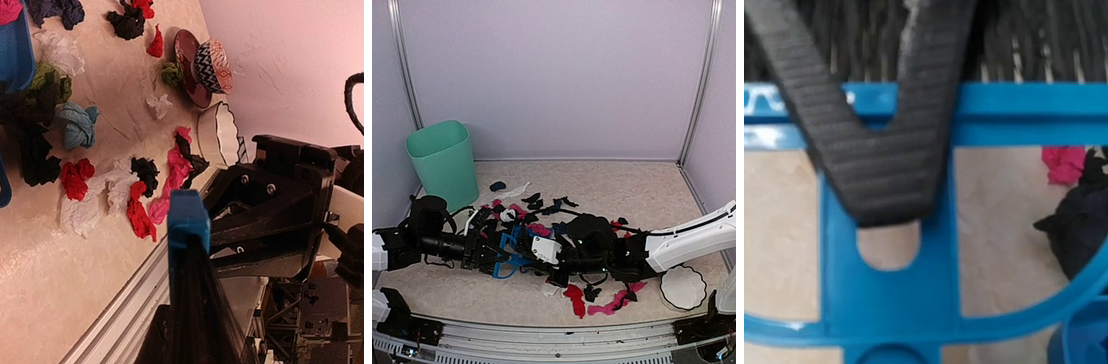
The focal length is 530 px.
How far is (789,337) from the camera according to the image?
0.306ft

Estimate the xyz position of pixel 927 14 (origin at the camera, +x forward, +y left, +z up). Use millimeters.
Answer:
(89, -1, 29)

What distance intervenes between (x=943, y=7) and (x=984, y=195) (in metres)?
0.233

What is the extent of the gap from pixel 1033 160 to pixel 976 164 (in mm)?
43

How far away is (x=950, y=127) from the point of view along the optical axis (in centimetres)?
9.1

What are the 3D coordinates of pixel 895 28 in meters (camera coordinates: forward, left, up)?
(0.100, 0.006, 0.029)

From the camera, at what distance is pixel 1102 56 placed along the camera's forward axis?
0.341ft

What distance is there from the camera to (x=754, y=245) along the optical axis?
0.254 m

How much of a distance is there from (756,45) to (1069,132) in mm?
61

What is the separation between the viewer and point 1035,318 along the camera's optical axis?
0.321 feet

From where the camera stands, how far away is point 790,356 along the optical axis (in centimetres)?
22.9

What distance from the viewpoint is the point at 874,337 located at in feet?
0.304

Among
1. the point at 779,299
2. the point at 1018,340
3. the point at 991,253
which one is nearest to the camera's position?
the point at 779,299

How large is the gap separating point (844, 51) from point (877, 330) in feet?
0.173

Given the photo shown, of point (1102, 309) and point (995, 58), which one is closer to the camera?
point (995, 58)

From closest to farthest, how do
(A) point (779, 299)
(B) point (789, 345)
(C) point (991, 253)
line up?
(B) point (789, 345)
(A) point (779, 299)
(C) point (991, 253)

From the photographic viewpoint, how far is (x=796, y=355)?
0.230 meters

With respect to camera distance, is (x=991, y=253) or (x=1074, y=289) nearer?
(x=1074, y=289)

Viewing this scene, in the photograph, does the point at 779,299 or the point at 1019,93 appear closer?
the point at 1019,93

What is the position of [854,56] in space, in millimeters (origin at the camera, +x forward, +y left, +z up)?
(101, 14, 24)

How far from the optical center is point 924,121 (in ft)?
0.292

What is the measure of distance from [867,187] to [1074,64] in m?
0.049
